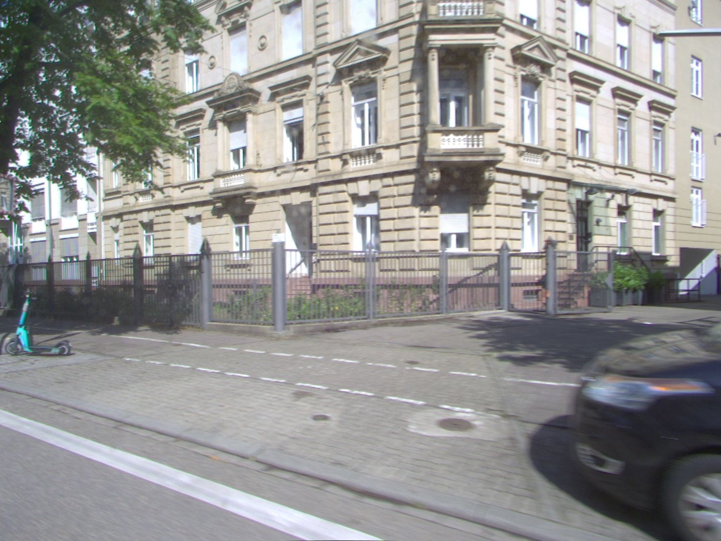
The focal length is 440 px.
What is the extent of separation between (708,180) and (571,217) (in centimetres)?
1189

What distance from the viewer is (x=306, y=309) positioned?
10.8 meters

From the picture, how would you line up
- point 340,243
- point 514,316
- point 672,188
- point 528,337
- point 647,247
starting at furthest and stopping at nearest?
point 672,188, point 647,247, point 340,243, point 514,316, point 528,337

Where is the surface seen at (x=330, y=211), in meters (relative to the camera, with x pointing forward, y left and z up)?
(16.35, 1.13, 2.10)

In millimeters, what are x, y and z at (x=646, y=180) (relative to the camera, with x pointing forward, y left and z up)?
(20391, -12703, 3844)

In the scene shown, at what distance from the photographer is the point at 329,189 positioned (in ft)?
53.7

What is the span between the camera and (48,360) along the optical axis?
8.01 meters

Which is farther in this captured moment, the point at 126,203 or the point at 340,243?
the point at 126,203

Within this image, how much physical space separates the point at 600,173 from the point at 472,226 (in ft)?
23.9

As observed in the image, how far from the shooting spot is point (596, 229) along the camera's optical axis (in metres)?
18.2

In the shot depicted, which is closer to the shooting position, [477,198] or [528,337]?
[528,337]

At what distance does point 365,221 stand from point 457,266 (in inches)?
153

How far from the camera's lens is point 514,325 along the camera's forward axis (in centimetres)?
1136

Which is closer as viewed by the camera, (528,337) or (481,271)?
(528,337)

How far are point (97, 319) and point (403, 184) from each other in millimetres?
10844

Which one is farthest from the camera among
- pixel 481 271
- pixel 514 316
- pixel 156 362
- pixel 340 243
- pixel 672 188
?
pixel 672 188

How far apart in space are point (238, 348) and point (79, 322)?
8143mm

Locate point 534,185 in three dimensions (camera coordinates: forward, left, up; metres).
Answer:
(15.77, -6.04, 2.86)

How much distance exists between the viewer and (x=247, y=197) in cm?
1811

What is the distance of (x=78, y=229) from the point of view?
996 inches

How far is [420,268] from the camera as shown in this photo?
14560 millimetres

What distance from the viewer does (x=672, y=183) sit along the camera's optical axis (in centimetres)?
2161

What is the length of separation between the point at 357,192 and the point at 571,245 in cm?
849
